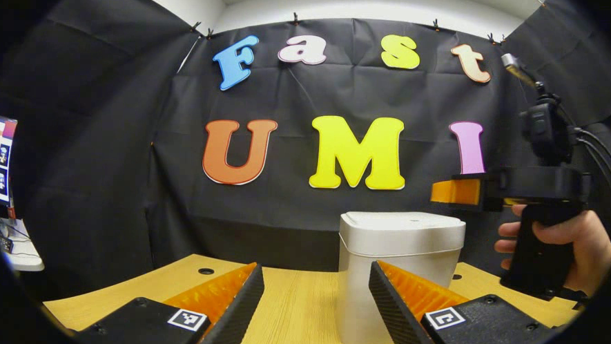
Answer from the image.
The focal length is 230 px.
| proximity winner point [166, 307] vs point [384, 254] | Point [166, 307]. |
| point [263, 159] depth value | 77.0 cm. |
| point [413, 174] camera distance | 71.1 cm. |
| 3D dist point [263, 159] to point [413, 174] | 53.5 cm. |
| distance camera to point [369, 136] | 74.0 cm. |
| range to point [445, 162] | 69.7 cm. |
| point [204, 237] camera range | 71.2 cm. |
